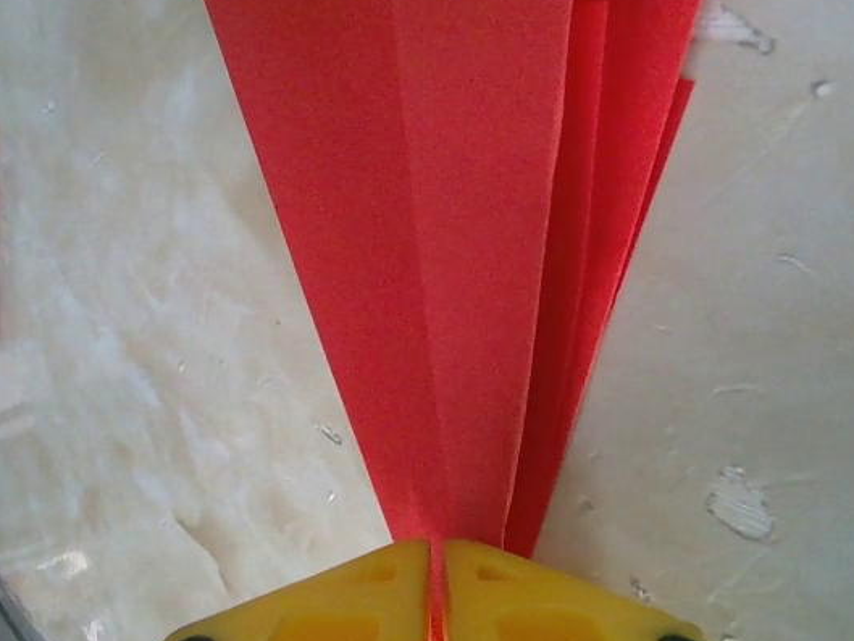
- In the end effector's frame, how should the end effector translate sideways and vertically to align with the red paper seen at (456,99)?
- 0.1 in to the right, 2.5 in up
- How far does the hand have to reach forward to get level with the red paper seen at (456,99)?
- 0.8 in
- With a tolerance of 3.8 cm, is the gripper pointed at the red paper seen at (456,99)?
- No
